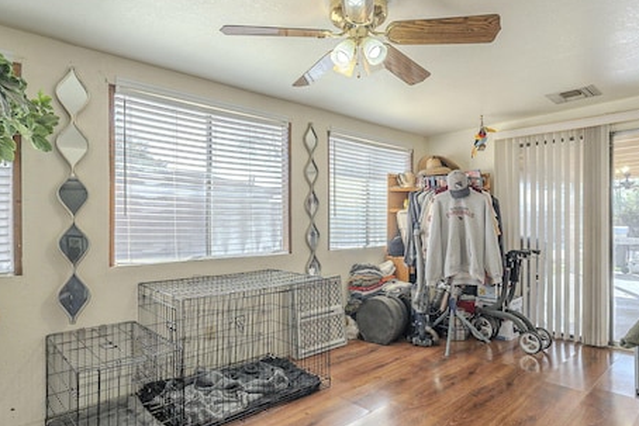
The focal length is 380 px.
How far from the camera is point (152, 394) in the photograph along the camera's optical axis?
2.62 meters

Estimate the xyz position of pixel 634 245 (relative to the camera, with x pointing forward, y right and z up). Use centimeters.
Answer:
(356, 303, -31)

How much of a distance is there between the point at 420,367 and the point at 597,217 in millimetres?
2289

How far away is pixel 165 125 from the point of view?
294cm

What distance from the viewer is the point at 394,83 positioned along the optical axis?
10.3 feet

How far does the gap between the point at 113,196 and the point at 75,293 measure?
67cm

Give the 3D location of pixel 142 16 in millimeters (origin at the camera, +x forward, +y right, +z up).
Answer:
(2151, -973, 1089)

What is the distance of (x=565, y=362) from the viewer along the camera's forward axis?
3198 millimetres

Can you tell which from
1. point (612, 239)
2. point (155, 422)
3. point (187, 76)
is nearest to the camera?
point (155, 422)

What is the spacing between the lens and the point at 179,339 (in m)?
2.62

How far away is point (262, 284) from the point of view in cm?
302

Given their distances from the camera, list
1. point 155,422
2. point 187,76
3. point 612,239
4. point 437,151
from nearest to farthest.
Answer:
point 155,422, point 187,76, point 612,239, point 437,151

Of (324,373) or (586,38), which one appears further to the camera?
(324,373)

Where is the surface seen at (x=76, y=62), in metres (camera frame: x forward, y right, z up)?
(2.53, -1.56, 0.97)

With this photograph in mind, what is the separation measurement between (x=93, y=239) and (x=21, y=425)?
1124 mm

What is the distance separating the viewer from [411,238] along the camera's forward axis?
371cm

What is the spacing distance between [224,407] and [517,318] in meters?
2.67

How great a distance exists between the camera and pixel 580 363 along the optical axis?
3166 mm

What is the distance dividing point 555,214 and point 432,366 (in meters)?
2.11

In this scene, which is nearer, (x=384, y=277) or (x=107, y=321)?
(x=107, y=321)

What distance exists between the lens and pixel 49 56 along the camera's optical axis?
95.7 inches

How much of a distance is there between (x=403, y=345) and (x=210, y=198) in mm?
2284
